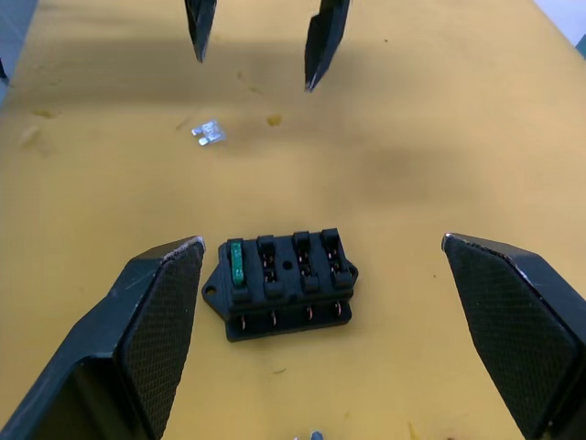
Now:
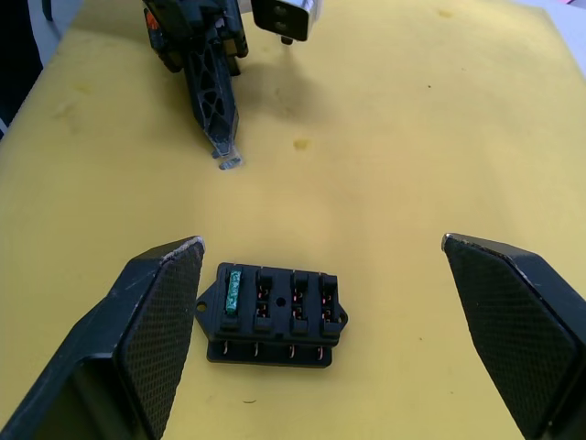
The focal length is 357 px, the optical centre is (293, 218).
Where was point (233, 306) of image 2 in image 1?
[240, 276]
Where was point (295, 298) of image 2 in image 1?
[300, 259]
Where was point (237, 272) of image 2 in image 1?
[237, 244]
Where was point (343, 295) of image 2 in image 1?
[348, 251]
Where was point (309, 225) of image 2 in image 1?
[299, 193]
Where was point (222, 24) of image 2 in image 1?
moved
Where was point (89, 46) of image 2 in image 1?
[42, 72]
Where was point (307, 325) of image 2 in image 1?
[318, 281]
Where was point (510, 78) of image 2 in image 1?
[462, 19]
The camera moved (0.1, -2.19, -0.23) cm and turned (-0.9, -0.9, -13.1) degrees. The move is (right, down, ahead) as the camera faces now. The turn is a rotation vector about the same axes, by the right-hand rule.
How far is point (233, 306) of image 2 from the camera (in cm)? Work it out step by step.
In image 1: (240, 276)
Lens distortion: small
Corrected for the turn = (240, 276) rotated by (0.9, 0.9, 13.1) degrees = (235, 257)
Parallax in y = 257 - 306 = -49 px
Pixels from centre = 257 - 218 = 39 px
Depth = (focal length × move down - pixels from centre × move ahead) / parallax = (357 × (-2.19) - 39 × (-0.23)) / (-49) = (-781.83 - (-8.97)) / (-49) = -772.86 / (-49) = 15.8 cm
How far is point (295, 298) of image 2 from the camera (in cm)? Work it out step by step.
In image 1: (300, 259)
Lens distortion: small
Corrected for the turn = (300, 259) rotated by (0.9, 0.9, 13.1) degrees = (297, 255)
Parallax in y = 255 - 298 = -43 px
Pixels from centre = 255 - 218 = 37 px
Depth = (focal length × move down - pixels from centre × move ahead) / parallax = (357 × (-2.19) - 37 × (-0.23)) / (-43) = (-781.83 - (-8.51)) / (-43) = -773.32 / (-43) = 18.0 cm
